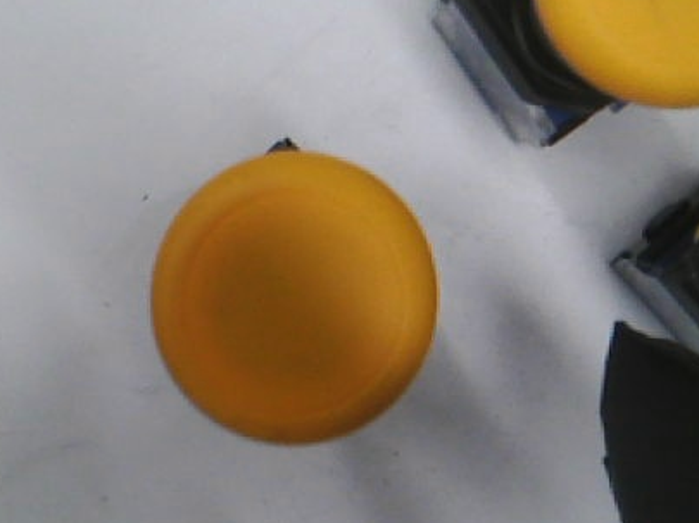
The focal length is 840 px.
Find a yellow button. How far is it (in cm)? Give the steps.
Pixel: (294, 302)
Opposite edges: (294, 152), (294, 441)
Size in pixels = 441 - 152 = 289 px
True size ≈ 3.8 cm
Depth = focal length × true size / size in pixels = 840 × 3.8 / 289 = 11.0 cm
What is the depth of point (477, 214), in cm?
18.5
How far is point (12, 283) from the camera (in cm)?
18.4
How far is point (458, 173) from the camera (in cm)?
18.4
